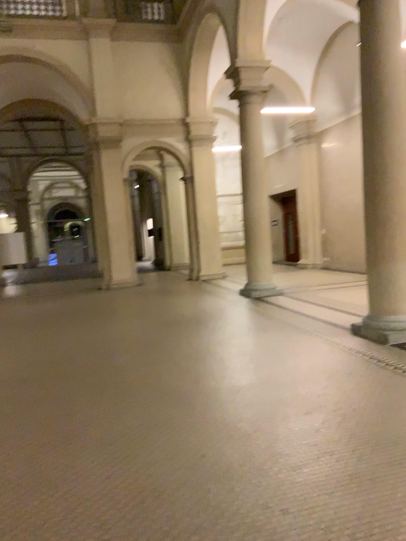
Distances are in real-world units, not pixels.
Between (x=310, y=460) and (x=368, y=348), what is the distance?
247cm

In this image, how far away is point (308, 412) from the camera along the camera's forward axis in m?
3.40

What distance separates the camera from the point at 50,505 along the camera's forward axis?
241 centimetres

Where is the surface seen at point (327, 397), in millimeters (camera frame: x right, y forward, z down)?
(1021, 3656, 1079)

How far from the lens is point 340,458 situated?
2699 millimetres

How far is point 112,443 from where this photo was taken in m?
3.08

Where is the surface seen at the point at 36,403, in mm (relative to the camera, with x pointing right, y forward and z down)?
(-1448, 3924, 1213)

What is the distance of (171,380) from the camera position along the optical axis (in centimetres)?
433

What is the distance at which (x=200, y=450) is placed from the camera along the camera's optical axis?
292cm

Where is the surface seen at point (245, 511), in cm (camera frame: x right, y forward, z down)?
(22, 227, 124)

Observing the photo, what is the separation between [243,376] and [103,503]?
7.01 ft

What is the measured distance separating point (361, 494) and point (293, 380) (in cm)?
177

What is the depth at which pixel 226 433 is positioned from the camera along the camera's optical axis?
3.14 meters

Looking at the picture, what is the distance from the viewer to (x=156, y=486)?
2.54 m

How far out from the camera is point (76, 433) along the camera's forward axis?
3283 millimetres
